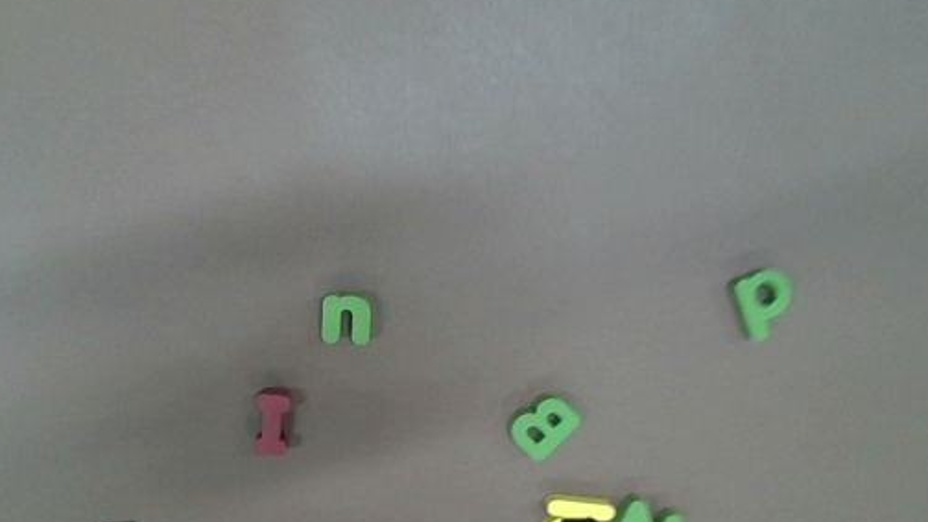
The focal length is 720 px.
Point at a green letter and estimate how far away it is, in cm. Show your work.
Location: (334, 305)
Edge pixels: (321, 319), (371, 319)
Apparent size = 371 - 321 = 50 px
Actual size ≈ 2.3 cm
Distance = focal length × actual size / apparent size = 720 × 2.3 / 50 = 33.1 cm
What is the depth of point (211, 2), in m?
0.30
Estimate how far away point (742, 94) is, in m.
0.31
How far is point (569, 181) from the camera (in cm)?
31.9
